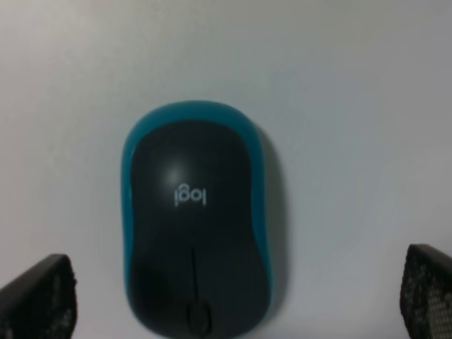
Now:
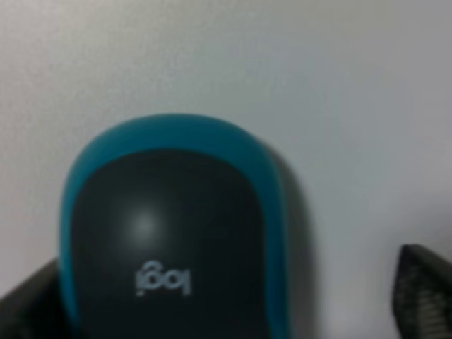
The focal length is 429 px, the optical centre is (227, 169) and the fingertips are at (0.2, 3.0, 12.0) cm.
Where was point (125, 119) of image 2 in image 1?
[160, 105]
